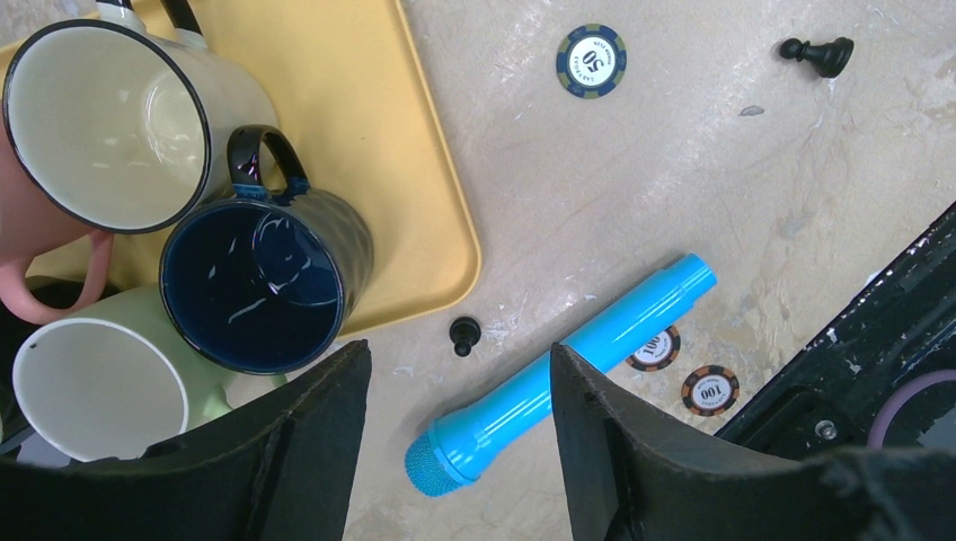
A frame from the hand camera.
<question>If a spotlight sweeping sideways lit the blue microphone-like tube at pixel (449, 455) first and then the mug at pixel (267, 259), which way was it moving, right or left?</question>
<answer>left</answer>
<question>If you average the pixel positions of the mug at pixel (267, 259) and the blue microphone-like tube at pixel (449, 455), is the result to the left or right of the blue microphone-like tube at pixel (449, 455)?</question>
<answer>left</answer>
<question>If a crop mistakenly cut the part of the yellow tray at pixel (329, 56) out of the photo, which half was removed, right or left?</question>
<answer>left</answer>
